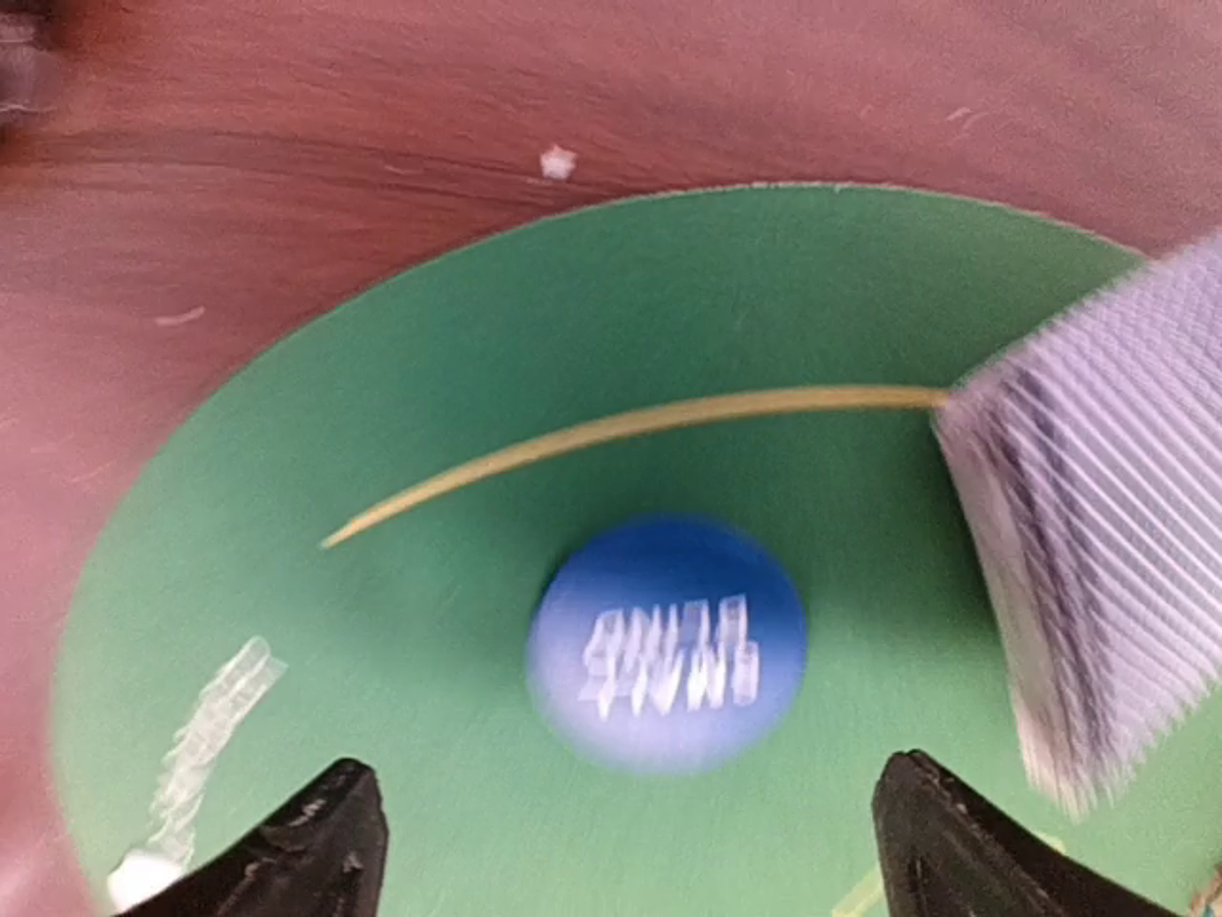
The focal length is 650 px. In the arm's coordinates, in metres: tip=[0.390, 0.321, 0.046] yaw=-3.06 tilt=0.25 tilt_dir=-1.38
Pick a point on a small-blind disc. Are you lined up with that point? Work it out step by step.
Small-blind disc: pixel (667, 640)
Where the gripper would land: (632, 735)
Error right in the picture ≈ 0.007 m
Error up in the picture ≈ 0.021 m
Picture right, in the arm's axes = (cos(yaw), sin(yaw)) = (cos(-3.06), sin(-3.06)) = (-0.997, -0.082)
Picture up, in the arm's axes = (-sin(yaw), cos(yaw)) = (0.082, -0.997)
Move = error right × picture right + error up × picture up = 0.007 × (-0.997, -0.082) + 0.021 × (0.082, -0.997) = (-0.005, -0.022) m
New position = tip + move = (0.390, 0.321) + (-0.005, -0.022) = (0.385, 0.299) m
Length of the move = √((-0.005)² + (-0.022)²) = 0.023 m
Lined up (within 0.02 m)? 0.023 ≥ 0.02, so no
